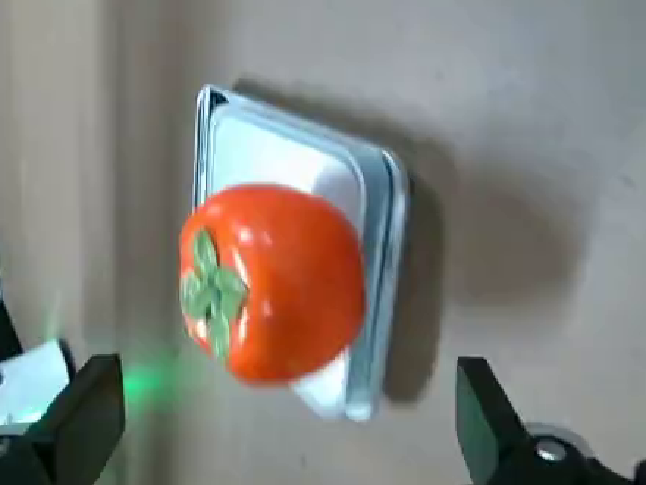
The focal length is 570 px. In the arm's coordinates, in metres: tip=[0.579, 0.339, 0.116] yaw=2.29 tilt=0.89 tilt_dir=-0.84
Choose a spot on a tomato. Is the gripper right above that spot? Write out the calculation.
Tomato: pixel (272, 274)
Spot straight below the gripper: (529, 273)
Offset right in the image ≈ -0.048 m
Offset up in the image ≈ 0.007 m
Image right, in the arm's axes = (cos(yaw), sin(yaw)) = (cos(2.29), sin(2.29)) = (-0.659, 0.752)
Image up, in the arm's axes = (-sin(yaw), cos(yaw)) = (-0.752, -0.659)
Move = offset right · image right + offset up · image up = -0.048 · (-0.659, 0.752) + 0.007 · (-0.752, -0.659) = (0.026, -0.041) m
New position = tip + move = (0.579, 0.339) + (0.026, -0.041) = (0.605, 0.298) m
Length of the move = √(0.026² + (-0.041)²) = 0.049 m
Lined up (within 0.02 m)? 0.049 ≥ 0.02, so no
